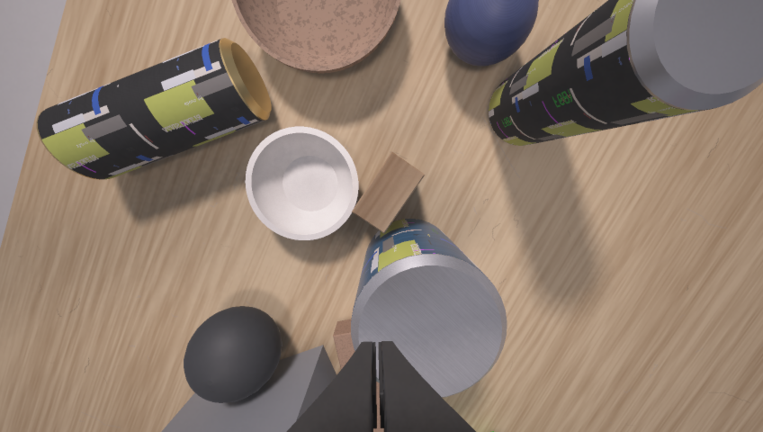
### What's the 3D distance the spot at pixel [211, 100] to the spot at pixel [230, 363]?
16.8 centimeters

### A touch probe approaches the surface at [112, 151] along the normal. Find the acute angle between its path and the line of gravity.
44 deg

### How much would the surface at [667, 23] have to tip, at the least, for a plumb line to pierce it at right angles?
0 deg

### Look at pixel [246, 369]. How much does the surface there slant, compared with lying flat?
39 deg

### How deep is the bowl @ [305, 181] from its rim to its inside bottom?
2.3 centimeters

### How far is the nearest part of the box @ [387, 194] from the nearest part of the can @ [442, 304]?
0.4 centimeters

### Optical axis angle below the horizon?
81 deg

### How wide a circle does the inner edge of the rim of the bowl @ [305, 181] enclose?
7.3 centimeters

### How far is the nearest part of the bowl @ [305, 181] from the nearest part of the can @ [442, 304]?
2.5 centimeters

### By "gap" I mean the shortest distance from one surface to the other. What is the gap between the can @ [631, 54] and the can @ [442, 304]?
8.4 centimeters

